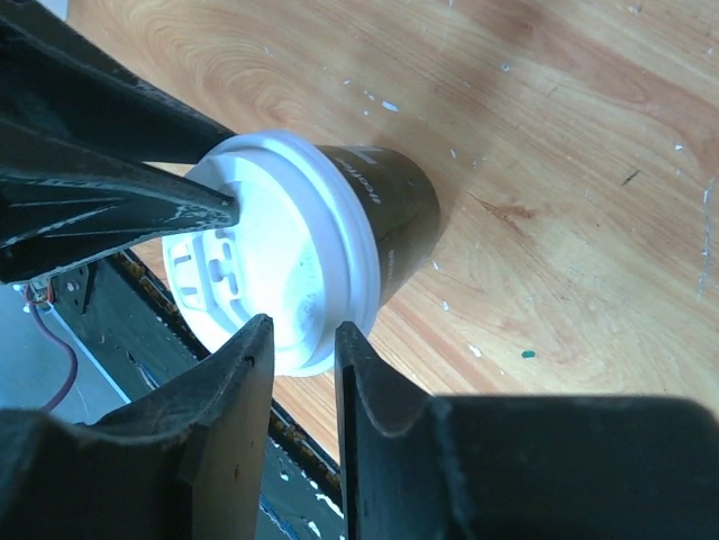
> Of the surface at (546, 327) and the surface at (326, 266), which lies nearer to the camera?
the surface at (326, 266)
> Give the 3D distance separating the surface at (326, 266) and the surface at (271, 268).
1.0 in
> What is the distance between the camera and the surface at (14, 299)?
21.1 in
